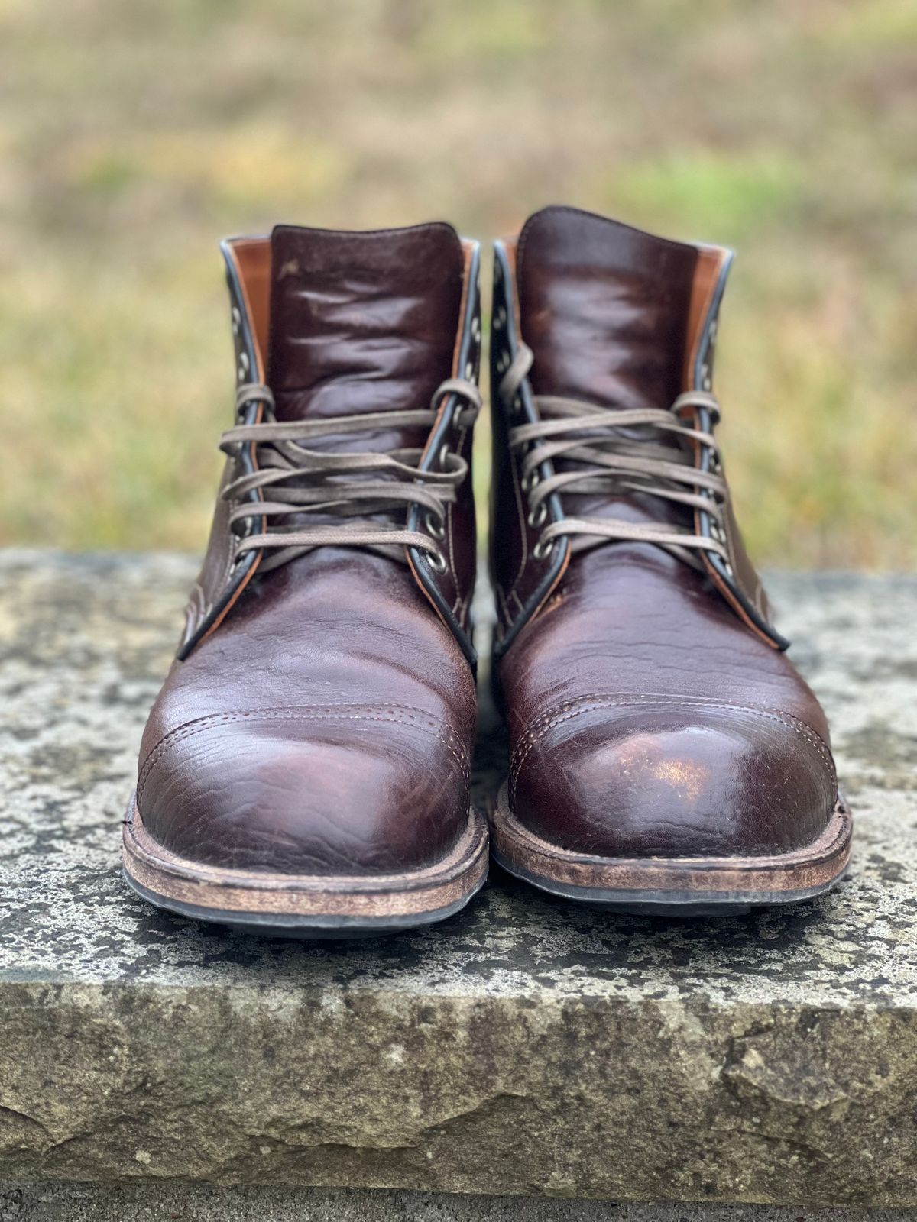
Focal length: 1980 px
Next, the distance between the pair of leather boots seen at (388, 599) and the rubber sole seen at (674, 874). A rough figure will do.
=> 14 centimeters
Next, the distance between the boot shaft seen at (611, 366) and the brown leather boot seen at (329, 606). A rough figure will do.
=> 15 centimeters
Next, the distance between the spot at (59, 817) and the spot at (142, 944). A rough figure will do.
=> 10 centimeters
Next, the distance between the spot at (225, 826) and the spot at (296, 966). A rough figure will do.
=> 5 centimeters
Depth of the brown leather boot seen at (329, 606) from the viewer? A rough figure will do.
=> 63 centimeters
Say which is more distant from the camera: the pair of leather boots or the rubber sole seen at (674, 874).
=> the pair of leather boots
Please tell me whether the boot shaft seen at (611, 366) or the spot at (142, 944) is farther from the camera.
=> the boot shaft seen at (611, 366)
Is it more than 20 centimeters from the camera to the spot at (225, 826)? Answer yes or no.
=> yes
